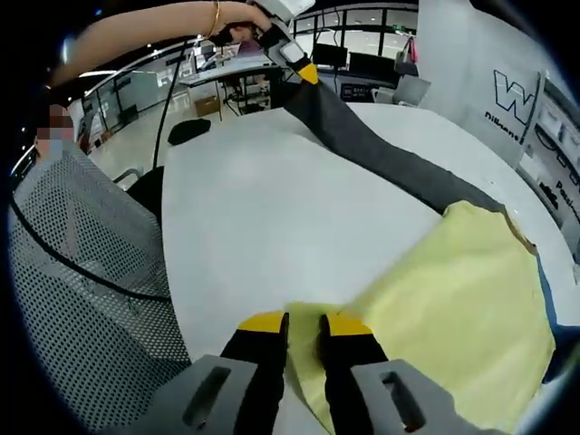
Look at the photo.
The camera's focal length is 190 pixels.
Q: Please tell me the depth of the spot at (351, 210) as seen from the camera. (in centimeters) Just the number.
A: 18.9
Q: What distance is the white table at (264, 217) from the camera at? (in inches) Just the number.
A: 7.1
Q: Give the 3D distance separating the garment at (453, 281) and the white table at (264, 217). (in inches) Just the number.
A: 7.6
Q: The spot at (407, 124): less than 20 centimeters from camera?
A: no
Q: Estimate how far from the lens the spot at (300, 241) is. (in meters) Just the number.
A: 0.164
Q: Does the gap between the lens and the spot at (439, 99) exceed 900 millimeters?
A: yes
